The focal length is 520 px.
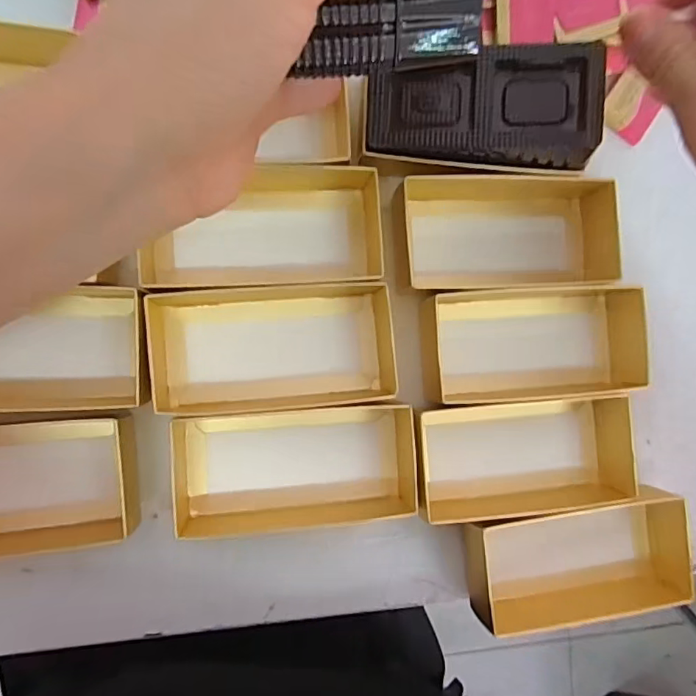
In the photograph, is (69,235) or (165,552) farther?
(165,552)

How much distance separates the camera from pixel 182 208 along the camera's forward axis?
0.153 meters

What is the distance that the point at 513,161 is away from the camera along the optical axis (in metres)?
0.258

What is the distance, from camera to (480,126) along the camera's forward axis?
0.825 ft

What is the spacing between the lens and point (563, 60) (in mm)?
242

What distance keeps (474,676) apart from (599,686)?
11.00 inches

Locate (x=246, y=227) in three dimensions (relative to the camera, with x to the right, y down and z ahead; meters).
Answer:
(-0.054, -0.064, 0.274)

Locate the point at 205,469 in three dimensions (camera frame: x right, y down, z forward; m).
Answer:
(-0.073, 0.062, 0.266)

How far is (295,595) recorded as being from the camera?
0.275m

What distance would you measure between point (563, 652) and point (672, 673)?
0.230 metres

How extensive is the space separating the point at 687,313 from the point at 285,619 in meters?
0.298

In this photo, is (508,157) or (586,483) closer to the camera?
(508,157)

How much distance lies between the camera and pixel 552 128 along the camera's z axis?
24.8cm

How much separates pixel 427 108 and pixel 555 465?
0.689 feet

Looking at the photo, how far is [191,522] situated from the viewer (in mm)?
261

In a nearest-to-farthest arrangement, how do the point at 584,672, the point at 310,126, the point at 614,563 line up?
the point at 310,126
the point at 614,563
the point at 584,672

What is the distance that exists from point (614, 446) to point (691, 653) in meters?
1.121

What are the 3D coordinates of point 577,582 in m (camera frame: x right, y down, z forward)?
(0.142, 0.145, 0.319)

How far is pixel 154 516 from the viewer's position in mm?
262

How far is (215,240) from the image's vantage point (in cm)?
27.0

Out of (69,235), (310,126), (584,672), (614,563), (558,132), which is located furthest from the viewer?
(584,672)

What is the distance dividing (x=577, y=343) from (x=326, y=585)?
0.649 feet

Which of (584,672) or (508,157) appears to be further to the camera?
(584,672)
